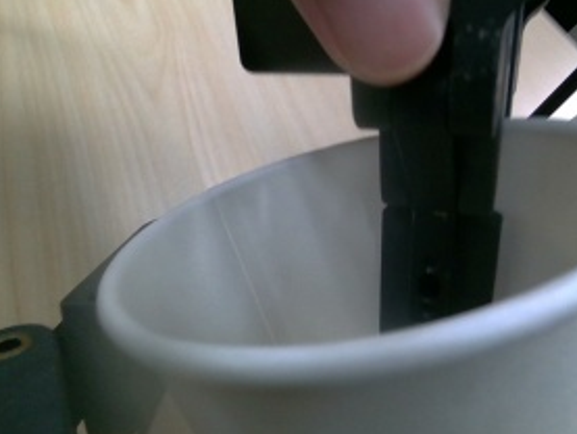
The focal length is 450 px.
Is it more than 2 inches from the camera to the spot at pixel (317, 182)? yes
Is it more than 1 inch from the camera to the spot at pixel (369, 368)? yes
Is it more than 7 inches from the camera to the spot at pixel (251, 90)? yes
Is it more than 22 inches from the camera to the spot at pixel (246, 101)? no
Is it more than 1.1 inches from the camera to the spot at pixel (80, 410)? yes
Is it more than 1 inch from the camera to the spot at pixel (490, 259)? yes
